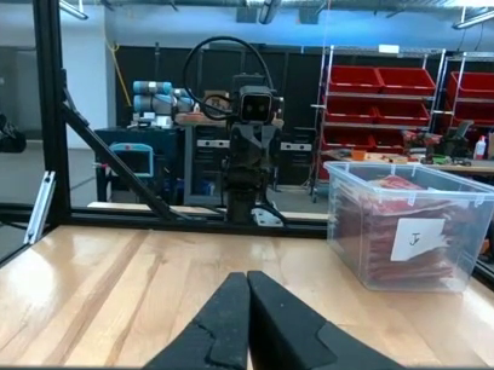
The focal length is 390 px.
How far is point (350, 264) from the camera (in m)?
0.61
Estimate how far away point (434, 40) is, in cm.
449.2
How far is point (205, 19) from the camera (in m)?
4.81
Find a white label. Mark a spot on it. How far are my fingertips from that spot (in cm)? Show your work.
Where the fingertips would meet: pixel (242, 286), depth ≈ 10.9 cm
White label: pixel (412, 237), depth ≈ 51.2 cm
Forward = object depth − fingertip depth = 51.2 − 10.9 = 40.3 cm
Right of the fingertips ≈ 26.2 cm
Down from the fingertips ≈ 0.4 cm
Straight-line distance = √(forward² + right² + down²) = √(40.3² + 26.2² + 0.4²) = 48.1 cm
